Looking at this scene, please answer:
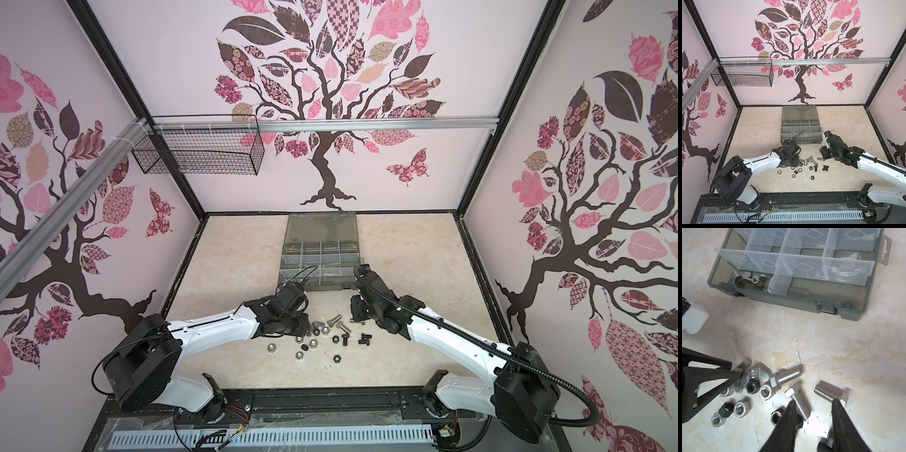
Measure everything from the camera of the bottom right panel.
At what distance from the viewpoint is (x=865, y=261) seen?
0.492 feet

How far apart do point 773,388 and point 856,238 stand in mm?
269

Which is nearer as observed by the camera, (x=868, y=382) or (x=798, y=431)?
(x=868, y=382)

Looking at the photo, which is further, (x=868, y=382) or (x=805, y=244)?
(x=805, y=244)

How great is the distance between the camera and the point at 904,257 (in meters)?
0.182

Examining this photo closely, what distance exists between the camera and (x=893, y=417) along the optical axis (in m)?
0.160

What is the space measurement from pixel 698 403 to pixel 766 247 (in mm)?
286

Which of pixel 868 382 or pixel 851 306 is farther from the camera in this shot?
pixel 851 306

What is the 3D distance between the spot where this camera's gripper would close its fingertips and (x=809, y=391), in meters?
0.122

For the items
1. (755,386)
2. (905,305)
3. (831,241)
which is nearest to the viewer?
(905,305)

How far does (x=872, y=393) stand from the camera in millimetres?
174

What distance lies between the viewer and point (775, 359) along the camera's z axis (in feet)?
0.802

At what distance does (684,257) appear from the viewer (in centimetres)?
40.6

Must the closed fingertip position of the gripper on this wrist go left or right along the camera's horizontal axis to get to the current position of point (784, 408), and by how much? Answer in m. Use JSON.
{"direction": "left", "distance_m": 0.029}

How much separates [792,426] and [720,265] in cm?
31.5

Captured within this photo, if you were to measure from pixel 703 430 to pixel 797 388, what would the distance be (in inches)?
8.34

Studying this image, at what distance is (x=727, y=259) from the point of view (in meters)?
0.279

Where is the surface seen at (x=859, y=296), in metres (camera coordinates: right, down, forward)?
(0.114, -0.070, 0.199)

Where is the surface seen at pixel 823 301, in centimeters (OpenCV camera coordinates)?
(4.3, -5.2, 17.7)

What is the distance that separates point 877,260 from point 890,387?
0.172 meters

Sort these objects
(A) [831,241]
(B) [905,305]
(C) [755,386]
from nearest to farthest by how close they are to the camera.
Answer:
(B) [905,305], (A) [831,241], (C) [755,386]

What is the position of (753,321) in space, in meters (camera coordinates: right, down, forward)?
(-0.082, -0.037, 0.278)

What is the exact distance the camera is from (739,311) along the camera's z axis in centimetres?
29.6

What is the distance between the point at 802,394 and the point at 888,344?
0.515ft

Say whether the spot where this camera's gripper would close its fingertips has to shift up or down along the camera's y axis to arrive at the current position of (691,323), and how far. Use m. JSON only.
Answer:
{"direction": "up", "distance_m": 0.064}

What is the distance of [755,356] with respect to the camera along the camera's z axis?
262mm

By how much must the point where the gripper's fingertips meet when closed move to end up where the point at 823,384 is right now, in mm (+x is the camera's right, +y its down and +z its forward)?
(35, 22, 109)
